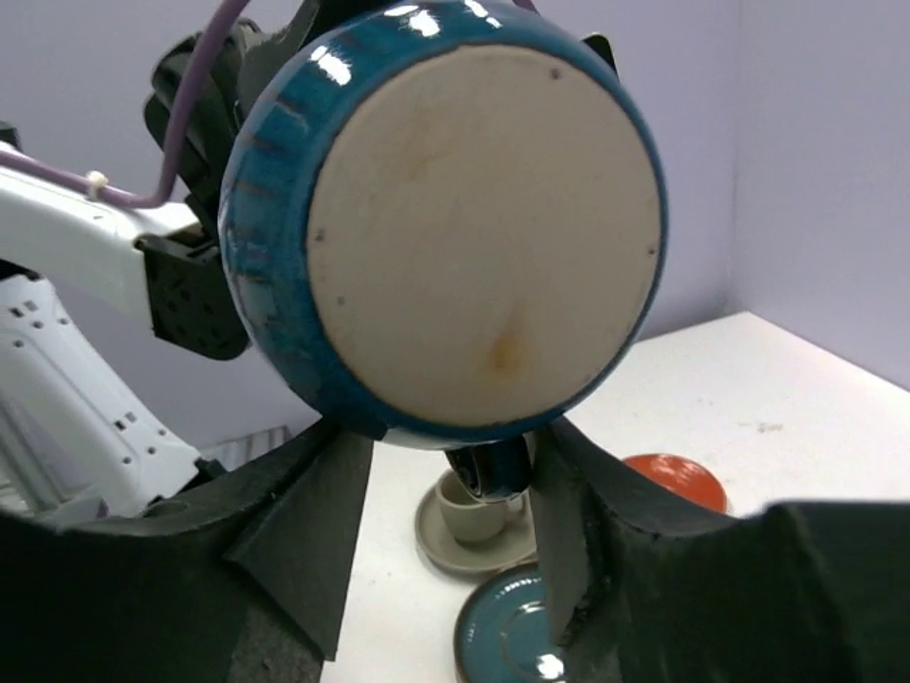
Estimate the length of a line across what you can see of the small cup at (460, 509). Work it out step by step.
Actual size ~ 6.8 cm
Edge pixels: (435, 494), (498, 532)
Size in the image = sqrt((498 - 435)**2 + (532 - 494)**2) = 74 px
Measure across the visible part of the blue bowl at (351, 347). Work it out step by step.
Actual size ~ 7.4 cm
Edge pixels: (223, 250), (665, 197)
Size in the image = sqrt((665 - 223)**2 + (250 - 197)**2) = 445 px
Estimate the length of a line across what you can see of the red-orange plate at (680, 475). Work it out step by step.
Actual size ~ 9.2 cm
Edge pixels: (640, 455), (726, 498)
Size in the image = sqrt((726 - 640)**2 + (498 - 455)**2) = 96 px
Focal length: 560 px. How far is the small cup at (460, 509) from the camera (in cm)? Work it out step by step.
Distance = focal length * actual size / size in the image = 560 * 6.8 / 74 = 51.5 cm
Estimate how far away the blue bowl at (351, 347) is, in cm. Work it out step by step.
Distance = focal length * actual size / size in the image = 560 * 7.4 / 445 = 9.3 cm
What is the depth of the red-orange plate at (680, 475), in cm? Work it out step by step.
Distance = focal length * actual size / size in the image = 560 * 9.2 / 96 = 53.7 cm
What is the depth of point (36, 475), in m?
0.68
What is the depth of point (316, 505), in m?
0.10
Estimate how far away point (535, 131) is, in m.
0.09
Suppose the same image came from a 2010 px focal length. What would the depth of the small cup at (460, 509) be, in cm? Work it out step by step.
Distance = focal length * actual size / size in the image = 2010 * 6.8 / 74 = 184.7 cm
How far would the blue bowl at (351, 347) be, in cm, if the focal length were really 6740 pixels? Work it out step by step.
Distance = focal length * actual size / size in the image = 6740 * 7.4 / 445 = 112.1 cm
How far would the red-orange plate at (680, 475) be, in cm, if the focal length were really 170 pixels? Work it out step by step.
Distance = focal length * actual size / size in the image = 170 * 9.2 / 96 = 16.3 cm
